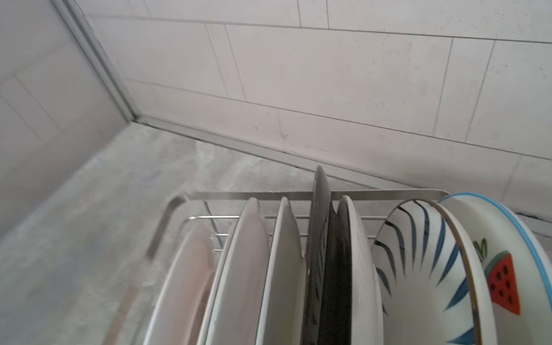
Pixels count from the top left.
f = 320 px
> Find how much deeper point 284,99 is than point 195,253 in this image. Give it in centimetres.
approx. 24.3 cm
> I need the actual distance from point 2,193 to point 284,99, not the on-screen one. Give it in centimetres.
approx. 53.9 cm
> When you look at this photo, can you tell me which of the two, point 193,39 or point 2,193, is positioned farther away from the camera that took it?
point 2,193
> Is point 112,276 or point 213,154 the nearer one?
point 112,276
